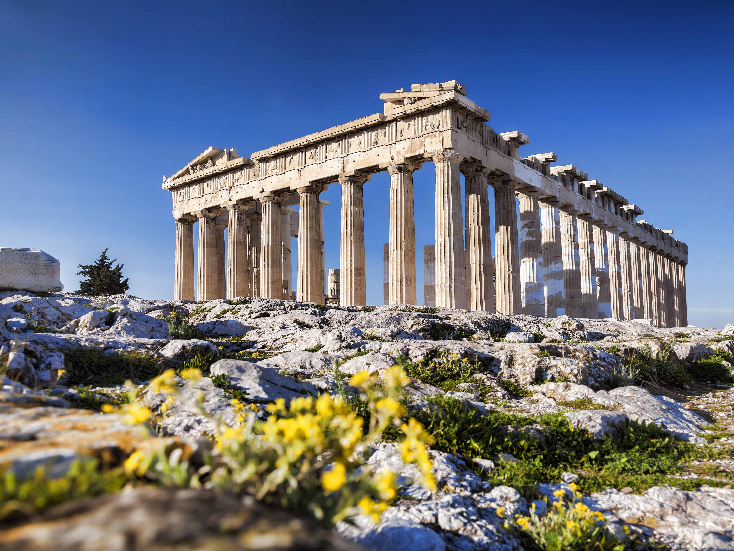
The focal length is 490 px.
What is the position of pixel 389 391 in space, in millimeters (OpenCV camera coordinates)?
(129, 662, 2785)

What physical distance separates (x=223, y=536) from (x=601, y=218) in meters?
35.6

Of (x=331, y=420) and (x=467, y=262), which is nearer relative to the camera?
(x=331, y=420)

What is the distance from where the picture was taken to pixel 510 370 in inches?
318

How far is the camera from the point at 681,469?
4863mm

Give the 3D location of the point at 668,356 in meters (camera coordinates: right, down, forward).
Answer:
(6.39, 1.72, 10.12)

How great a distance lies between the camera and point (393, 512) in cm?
355

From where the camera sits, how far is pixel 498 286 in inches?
978

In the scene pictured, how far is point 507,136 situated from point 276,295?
15203mm

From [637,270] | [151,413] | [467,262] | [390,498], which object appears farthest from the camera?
[637,270]

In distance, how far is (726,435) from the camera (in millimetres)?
5871

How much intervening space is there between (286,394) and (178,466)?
3.49 m

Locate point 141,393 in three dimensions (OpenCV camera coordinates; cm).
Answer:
(-235, 123, 512)

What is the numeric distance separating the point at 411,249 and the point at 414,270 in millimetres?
992

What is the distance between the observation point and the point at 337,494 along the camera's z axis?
206 centimetres

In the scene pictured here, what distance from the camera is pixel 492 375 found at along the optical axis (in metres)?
7.96

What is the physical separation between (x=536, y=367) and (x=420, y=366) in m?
1.92

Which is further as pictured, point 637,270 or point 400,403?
point 637,270

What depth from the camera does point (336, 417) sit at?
262 cm

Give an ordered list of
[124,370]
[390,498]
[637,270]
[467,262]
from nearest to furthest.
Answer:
[390,498], [124,370], [467,262], [637,270]

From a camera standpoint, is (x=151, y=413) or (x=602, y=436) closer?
(x=151, y=413)

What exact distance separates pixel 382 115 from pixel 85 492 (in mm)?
22886

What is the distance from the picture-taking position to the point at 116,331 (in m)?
9.33
